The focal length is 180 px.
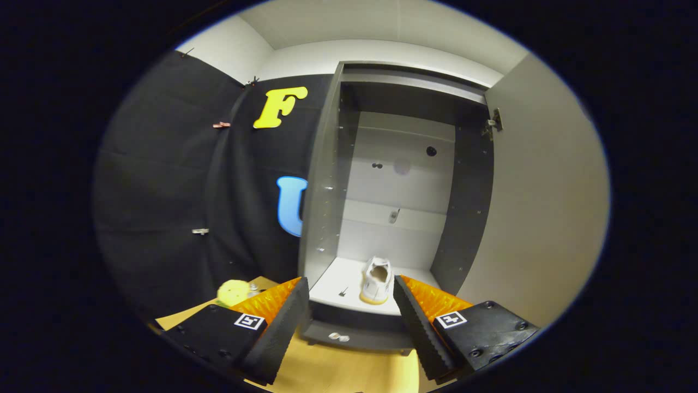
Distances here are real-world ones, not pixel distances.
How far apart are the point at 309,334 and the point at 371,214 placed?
1.549ft

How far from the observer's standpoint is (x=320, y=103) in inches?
26.98

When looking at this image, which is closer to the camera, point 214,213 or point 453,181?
point 453,181

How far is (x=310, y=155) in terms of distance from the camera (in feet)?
2.311

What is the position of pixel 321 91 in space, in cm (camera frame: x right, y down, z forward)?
(-15.2, -61.0, 68.1)

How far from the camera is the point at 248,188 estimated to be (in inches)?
28.23

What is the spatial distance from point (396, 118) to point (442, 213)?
40.6 centimetres

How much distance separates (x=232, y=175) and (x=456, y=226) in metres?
0.953

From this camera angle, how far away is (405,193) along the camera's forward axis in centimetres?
56.3

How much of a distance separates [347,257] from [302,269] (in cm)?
29.3

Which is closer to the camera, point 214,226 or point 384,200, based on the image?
point 384,200

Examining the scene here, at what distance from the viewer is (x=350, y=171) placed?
0.579 m

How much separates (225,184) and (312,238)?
27.46 inches

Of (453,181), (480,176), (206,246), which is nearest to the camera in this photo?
(480,176)

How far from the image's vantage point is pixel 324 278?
427mm

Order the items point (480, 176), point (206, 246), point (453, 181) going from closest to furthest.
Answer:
point (480, 176)
point (453, 181)
point (206, 246)

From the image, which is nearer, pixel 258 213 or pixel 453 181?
pixel 453 181

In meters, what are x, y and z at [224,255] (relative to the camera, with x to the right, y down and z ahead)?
(-0.680, 0.312, 0.730)

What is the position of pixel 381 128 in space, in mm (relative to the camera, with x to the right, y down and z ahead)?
(95, -289, 548)

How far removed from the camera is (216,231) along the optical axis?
720mm

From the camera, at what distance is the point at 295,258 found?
72.6 centimetres

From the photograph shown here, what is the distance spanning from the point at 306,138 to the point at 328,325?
79.8 centimetres

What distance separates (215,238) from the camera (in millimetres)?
717
